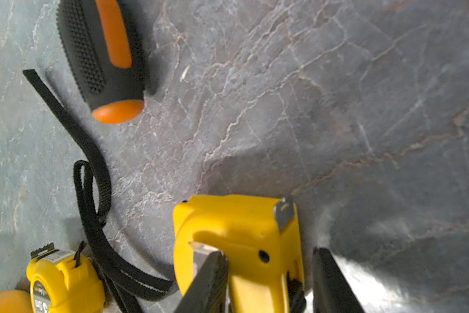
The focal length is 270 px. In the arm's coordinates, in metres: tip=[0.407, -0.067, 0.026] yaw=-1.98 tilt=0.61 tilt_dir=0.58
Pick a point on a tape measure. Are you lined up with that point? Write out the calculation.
Tape measure: pixel (66, 284)
Where the gripper would land if lowered vertically: (269, 272)
Error right in the picture ≈ -0.153 m
Error up in the picture ≈ -0.063 m
Picture right, in the arm's axes = (cos(yaw), sin(yaw)) = (cos(-1.98), sin(-1.98)) = (-0.398, -0.917)
Picture up, in the arm's axes = (-sin(yaw), cos(yaw)) = (0.917, -0.398)
Move = error right × picture right + error up × picture up = -0.153 × (-0.398, -0.917) + (-0.063) × (0.917, -0.398) = (0.003, 0.165) m
Goal = tip + move = (0.407, -0.067) + (0.003, 0.165) = (0.410, 0.098) m
Distance to move = √(0.003² + 0.165²) = 0.165 m
Lined up (within 0.02 m)? 0.165 ≥ 0.02, so no
